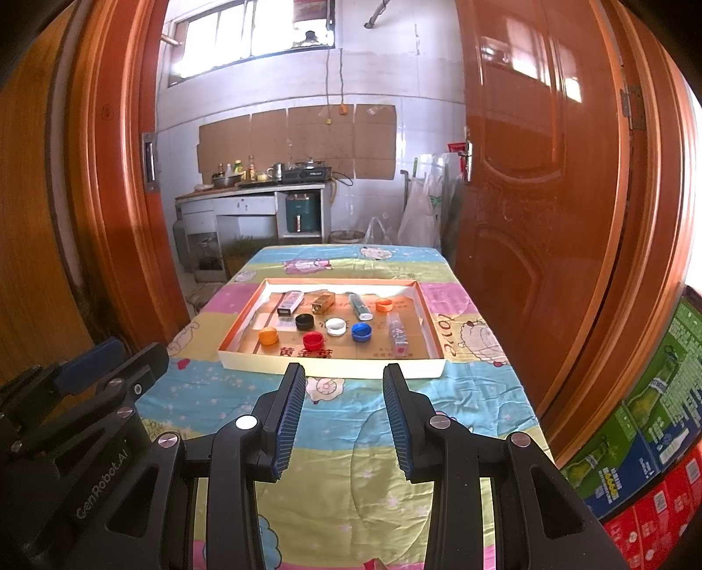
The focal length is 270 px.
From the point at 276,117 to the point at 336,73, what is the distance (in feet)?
2.127

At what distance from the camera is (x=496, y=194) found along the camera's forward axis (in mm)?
778

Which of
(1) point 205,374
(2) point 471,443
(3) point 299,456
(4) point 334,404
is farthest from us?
(1) point 205,374

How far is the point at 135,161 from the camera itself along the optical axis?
264 mm

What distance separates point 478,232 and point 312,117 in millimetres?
1734

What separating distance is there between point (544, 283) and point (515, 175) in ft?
1.129

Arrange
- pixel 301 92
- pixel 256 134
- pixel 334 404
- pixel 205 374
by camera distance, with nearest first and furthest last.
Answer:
1. pixel 334 404
2. pixel 205 374
3. pixel 301 92
4. pixel 256 134

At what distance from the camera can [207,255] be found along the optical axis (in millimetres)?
2049

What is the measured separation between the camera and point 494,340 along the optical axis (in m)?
0.394

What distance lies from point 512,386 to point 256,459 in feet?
1.167

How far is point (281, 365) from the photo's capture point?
0.334m

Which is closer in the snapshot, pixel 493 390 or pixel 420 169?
pixel 493 390

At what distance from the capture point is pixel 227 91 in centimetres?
173.4

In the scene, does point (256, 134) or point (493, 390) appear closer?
point (493, 390)

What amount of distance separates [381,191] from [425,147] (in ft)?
1.809

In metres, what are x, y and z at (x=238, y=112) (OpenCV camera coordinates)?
(-0.958, -1.668, 1.836)

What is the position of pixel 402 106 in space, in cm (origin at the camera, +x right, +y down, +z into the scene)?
(46.5, -159.0, 176.7)

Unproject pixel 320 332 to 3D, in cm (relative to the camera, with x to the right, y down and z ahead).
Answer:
(-4.0, 4.9, 41.7)

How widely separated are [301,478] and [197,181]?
8.918 ft

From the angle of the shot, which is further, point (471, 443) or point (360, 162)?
point (360, 162)

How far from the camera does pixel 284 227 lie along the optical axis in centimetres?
191.9

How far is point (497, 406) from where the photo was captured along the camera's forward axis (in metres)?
0.281

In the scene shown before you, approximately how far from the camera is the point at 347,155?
2.007m
